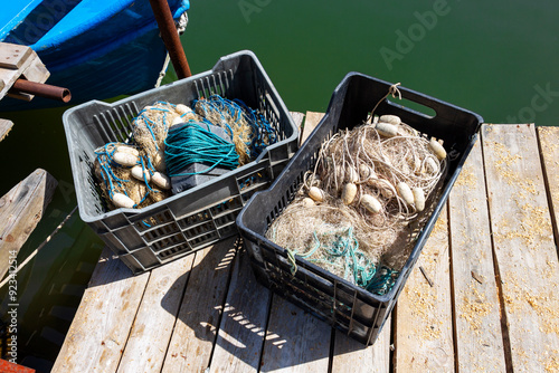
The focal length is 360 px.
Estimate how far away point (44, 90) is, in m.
2.072
